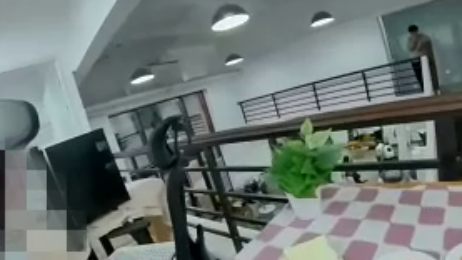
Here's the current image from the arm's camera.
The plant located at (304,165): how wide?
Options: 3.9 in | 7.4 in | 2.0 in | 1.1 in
7.4 in

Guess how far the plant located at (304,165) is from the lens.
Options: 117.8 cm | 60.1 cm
60.1 cm

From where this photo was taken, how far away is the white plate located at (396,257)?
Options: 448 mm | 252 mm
448 mm

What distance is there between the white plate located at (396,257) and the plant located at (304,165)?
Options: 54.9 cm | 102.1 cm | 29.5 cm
29.5 cm

